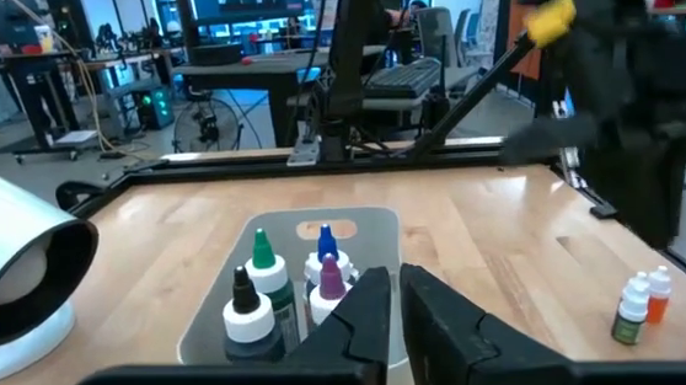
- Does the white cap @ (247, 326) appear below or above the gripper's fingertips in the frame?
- below
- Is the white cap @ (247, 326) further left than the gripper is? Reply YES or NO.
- YES
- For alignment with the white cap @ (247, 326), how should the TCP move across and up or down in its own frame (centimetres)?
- 6.9 cm to the left, 8.3 cm down
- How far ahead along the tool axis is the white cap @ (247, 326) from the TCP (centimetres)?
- 8.8 cm
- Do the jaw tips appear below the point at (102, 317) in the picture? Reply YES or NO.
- NO
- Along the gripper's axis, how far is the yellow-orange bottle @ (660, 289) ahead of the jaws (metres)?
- 0.182 m
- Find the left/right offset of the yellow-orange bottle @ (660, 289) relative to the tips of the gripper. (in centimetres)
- 23.9 cm to the right
